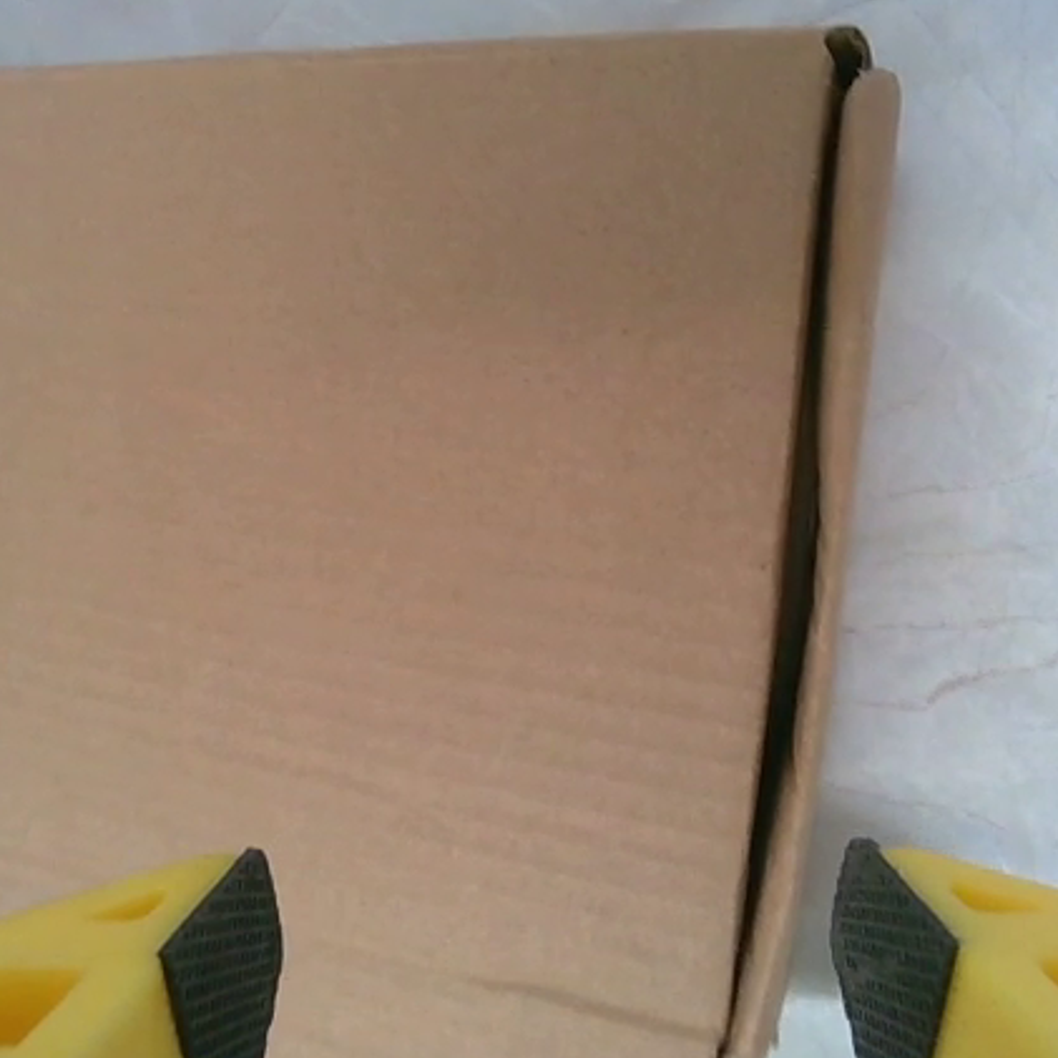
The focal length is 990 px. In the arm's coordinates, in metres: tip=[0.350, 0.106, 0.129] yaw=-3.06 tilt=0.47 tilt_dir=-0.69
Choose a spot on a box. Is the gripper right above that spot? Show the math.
Box: pixel (302, 428)
Spot straight below the gripper: (704, 689)
Gap right in the image ≈ -0.073 m
Gap up in the image ≈ 0.042 m
Image right, in the arm's axes = (cos(yaw), sin(yaw)) = (cos(-3.06), sin(-3.06)) = (-0.997, -0.082)
Image up, in the arm's axes = (-sin(yaw), cos(yaw)) = (0.082, -0.997)
Move = gap right × image right + gap up × image up = -0.073 × (-0.997, -0.082) + 0.042 × (0.082, -0.997) = (0.076, -0.036) m
Goal = tip + move = (0.350, 0.106) + (0.076, -0.036) = (0.426, 0.070) m
Length of the move = √(0.076² + (-0.036)²) = 0.084 m
Lined up (within 0.02 m)? 0.084 ≥ 0.02, so no
